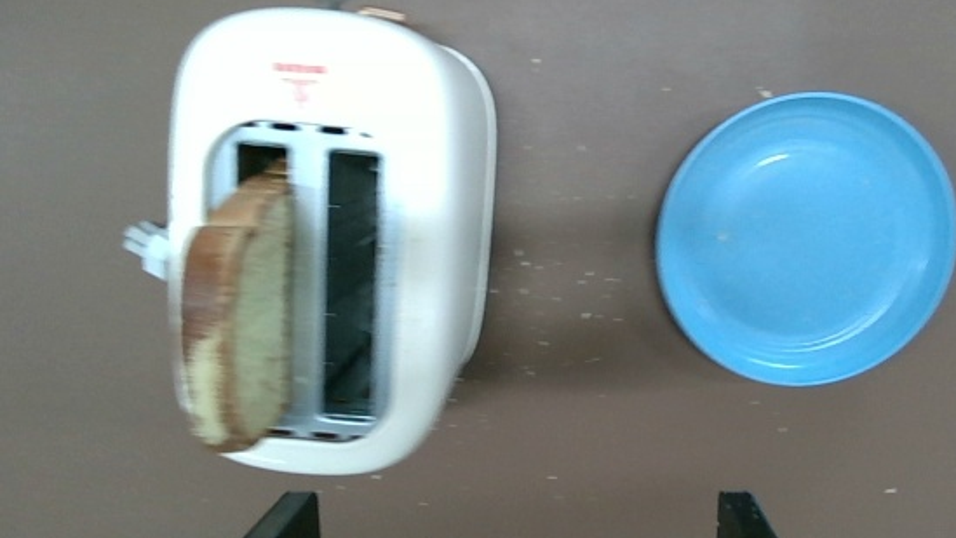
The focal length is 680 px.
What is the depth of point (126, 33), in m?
0.442
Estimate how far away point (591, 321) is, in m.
0.483
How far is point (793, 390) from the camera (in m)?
0.494
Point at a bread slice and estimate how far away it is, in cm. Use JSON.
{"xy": [237, 256], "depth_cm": 24.9}
